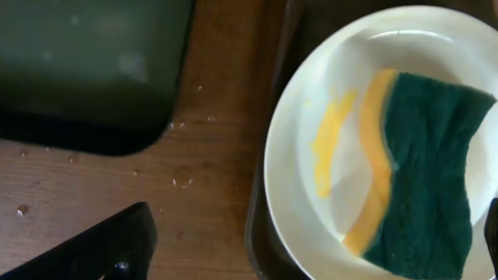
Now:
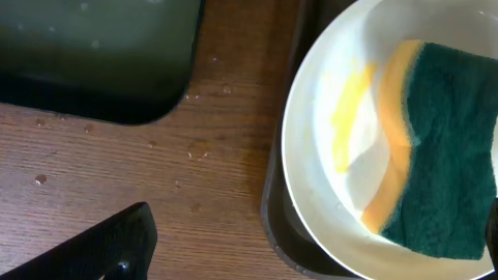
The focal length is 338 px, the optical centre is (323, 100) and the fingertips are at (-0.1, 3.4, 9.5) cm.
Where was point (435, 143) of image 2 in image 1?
[412, 167]
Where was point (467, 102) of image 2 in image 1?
[441, 128]
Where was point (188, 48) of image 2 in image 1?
[173, 77]
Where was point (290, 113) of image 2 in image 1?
[272, 139]
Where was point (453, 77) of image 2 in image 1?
[428, 104]
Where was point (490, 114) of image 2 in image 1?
[462, 139]
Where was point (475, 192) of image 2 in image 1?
[451, 215]
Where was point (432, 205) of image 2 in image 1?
[411, 229]
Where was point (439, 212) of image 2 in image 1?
[418, 235]
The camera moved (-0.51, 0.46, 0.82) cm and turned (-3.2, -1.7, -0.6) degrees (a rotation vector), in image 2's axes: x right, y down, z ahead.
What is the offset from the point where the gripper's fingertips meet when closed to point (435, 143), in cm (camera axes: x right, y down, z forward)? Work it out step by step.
Same point in image 1: (412, 167)
Lens distortion: small
Corrected for the turn = (412, 167) rotated by (3.2, 1.7, 0.6) degrees = (421, 149)
Shift in x = 421 - 435 = -14 px
Pixels from centre = 421 - 323 = 98 px
Depth = (focal length * move right - pixels from centre * move ahead) / shift = (338 * (-0.51) - 98 * 0.82) / (-14) = (-172.38 - 80.36) / (-14) = -252.74 / (-14) = 18.1 cm
Right of the camera = (x - centre x) * depth / focal length = (435 - 323) * 18.1 / 338 = 6.0 cm
Down from the camera = (y - centre y) * depth / focal length = (143 - 100) * 18.1 / 338 = 2.3 cm
From the fingertips = (right, down, depth) - fingertips = (6.0, 2.3, 18.1) - (-0.1, 3.4, 9.5) = (6.1, -1.1, 8.6) cm
Between the fingers? no
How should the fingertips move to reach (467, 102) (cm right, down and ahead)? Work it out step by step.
Same point in image 1: (441, 128)
Lens distortion: small
Corrected for the turn = (441, 128) rotated by (3.2, 1.7, 0.6) degrees = (452, 111)
Shift in x = 452 - 467 = -15 px
Pixels from centre = 452 - 323 = 129 px
Depth = (focal length * move right - pixels from centre * move ahead) / shift = (338 * (-0.51) - 129 * 0.82) / (-15) = (-172.38 - 105.78) / (-15) = -278.16 / (-15) = 18.5 cm
Right of the camera = (x - centre x) * depth / focal length = (467 - 323) * 18.5 / 338 = 7.9 cm
Down from the camera = (y - centre y) * depth / focal length = (102 - 100) * 18.5 / 338 = 0.1 cm
From the fingertips = (right, down, depth) - fingertips = (7.9, 0.1, 18.5) - (-0.1, 3.4, 9.5) = (8.0, -3.3, 9.0) cm
Between the fingers? no
